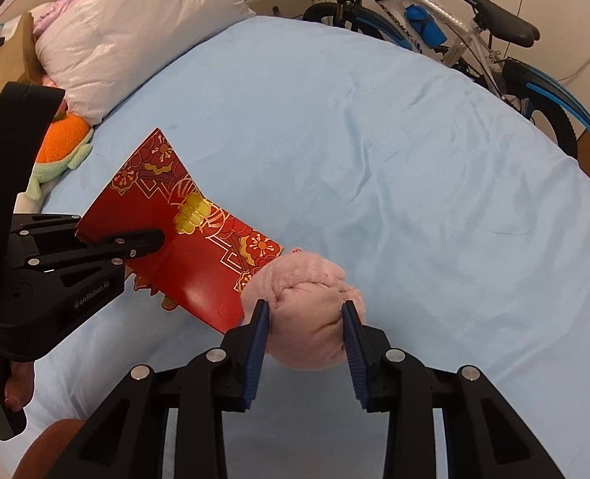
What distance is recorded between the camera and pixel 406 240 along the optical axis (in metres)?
0.198

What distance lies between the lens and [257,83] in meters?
0.319

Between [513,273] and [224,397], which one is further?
[513,273]

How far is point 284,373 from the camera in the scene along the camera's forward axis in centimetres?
17.2

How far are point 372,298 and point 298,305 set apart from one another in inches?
3.55

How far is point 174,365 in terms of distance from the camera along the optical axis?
0.184 m

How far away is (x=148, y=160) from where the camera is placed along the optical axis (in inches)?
5.80

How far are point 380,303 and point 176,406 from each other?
0.519ft

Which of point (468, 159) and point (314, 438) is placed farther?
point (468, 159)

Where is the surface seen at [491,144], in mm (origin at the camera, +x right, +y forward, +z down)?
(231, 223, -114)

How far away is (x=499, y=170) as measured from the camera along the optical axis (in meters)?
0.208

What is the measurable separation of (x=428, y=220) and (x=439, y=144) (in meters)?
0.099

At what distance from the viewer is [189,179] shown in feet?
0.627

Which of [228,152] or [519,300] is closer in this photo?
[519,300]

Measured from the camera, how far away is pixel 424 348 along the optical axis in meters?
0.162

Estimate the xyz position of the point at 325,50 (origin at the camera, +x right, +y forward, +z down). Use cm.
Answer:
(4.8, 34.0, -31.5)

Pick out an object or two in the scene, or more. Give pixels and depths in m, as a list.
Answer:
- pink ball (305, 309): 0.115 m

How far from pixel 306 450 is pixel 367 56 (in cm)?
49.3
